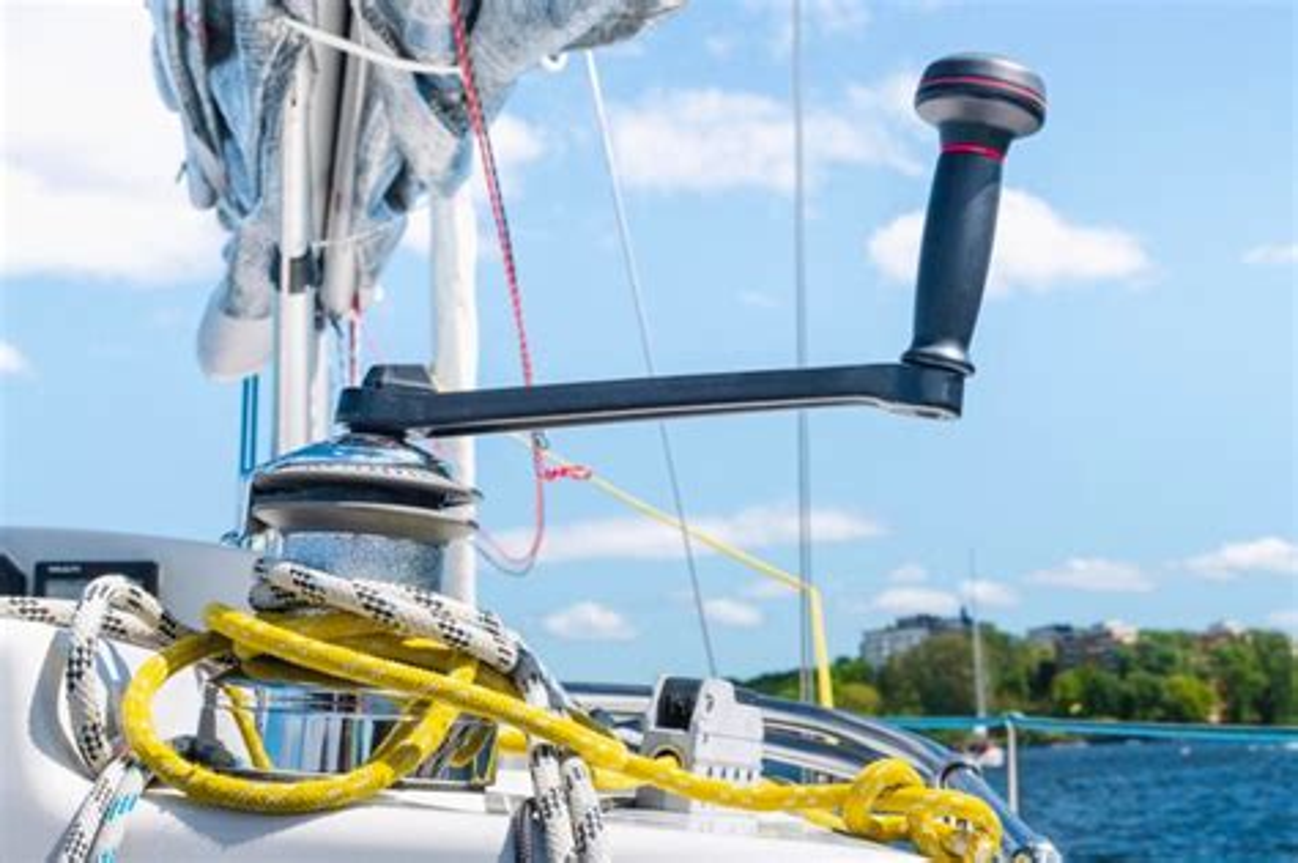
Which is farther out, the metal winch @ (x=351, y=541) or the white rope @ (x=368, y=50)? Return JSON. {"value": "white rope"}
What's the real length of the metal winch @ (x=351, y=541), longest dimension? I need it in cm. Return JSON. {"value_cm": 16}
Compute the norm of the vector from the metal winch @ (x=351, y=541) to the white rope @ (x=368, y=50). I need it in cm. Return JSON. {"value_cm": 92}
